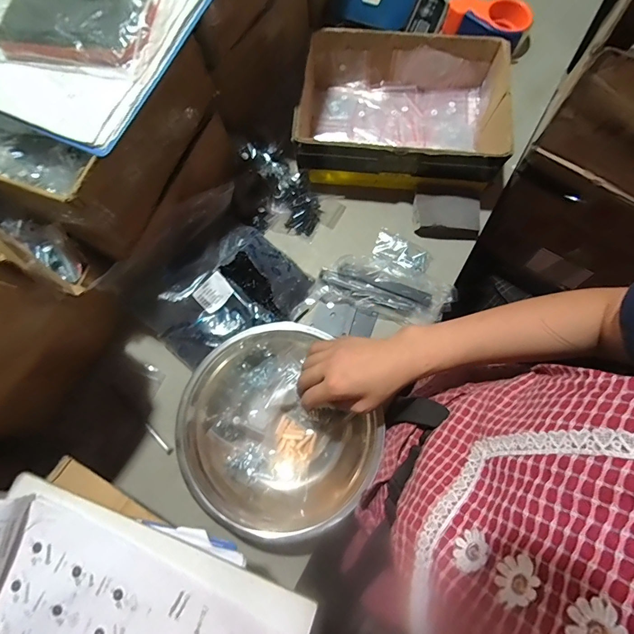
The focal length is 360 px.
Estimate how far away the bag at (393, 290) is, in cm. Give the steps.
Opposite edges: (320, 271), (444, 309)
Physical size ~ 19.2 cm
Size in pixels = sqrt((444 - 320)**2 + (309 - 271)**2) = 130 px
Distance from the camera = focal length * physical size / size in pixels = 360 * 19.2 / 130 = 53.2 cm
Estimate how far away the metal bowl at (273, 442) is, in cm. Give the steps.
Opposite edges: (213, 349), (333, 526)
Physical size ~ 28.8 cm
Size in pixels = sqrt((333 - 213)**2 + (526 - 349)**2) = 214 px
Distance from the camera = focal length * physical size / size in pixels = 360 * 28.8 / 214 = 48.4 cm
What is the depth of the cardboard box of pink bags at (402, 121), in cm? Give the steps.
Opposite edges: (292, 117), (513, 117)
Physical size ~ 34.8 cm
Size in pixels = 513 - 292 = 221 px
Distance from the camera = focal length * physical size / size in pixels = 360 * 34.8 / 221 = 56.7 cm
